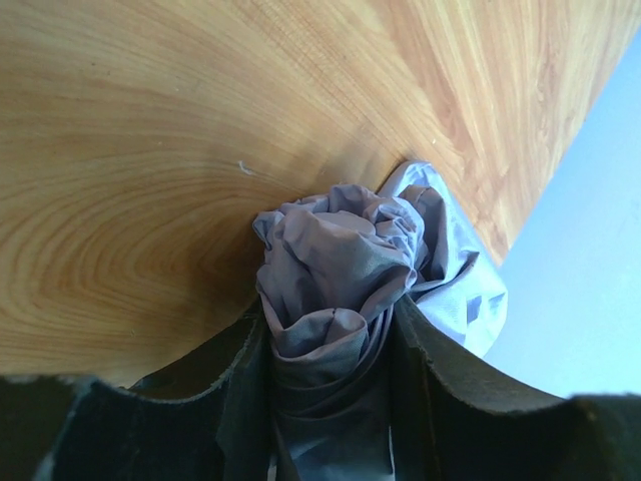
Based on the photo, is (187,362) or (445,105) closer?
(187,362)

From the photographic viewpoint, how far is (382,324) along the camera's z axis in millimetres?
114

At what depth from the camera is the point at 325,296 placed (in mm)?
113

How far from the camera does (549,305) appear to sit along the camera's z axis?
0.689 metres

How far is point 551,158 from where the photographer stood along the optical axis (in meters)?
0.576

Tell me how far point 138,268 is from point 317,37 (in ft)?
0.244

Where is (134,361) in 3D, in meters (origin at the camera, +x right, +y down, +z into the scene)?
(-0.050, 0.033, 0.119)

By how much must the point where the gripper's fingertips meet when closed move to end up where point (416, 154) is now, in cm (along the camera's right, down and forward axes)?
(4.1, -5.9, 5.4)

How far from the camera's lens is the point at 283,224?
0.118 meters

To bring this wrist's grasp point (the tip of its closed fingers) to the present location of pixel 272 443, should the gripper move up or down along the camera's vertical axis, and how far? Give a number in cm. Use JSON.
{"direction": "down", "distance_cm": 3.3}

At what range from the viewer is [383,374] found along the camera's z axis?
11.4 cm

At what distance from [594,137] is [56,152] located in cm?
80.4

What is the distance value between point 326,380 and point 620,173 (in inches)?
29.53

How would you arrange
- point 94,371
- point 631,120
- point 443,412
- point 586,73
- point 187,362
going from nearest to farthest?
1. point 443,412
2. point 187,362
3. point 94,371
4. point 586,73
5. point 631,120

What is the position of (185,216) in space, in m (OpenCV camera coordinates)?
(-0.033, -0.006, 0.108)

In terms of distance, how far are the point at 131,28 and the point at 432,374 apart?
0.082 metres

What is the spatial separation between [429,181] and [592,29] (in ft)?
1.053

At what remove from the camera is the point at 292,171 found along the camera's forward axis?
134 mm

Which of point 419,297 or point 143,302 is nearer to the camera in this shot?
point 143,302

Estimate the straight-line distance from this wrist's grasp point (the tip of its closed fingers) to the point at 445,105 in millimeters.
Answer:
113

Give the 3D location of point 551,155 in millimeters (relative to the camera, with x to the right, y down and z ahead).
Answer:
(307, -113, 562)

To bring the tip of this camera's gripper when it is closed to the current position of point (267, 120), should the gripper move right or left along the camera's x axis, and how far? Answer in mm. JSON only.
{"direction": "left", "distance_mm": 18}

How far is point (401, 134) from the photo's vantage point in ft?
0.591

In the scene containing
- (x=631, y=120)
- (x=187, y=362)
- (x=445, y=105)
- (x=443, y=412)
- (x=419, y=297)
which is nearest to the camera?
(x=443, y=412)

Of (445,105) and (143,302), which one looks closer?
(143,302)

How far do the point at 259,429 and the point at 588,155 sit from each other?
77.1 cm

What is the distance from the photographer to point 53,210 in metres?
0.082
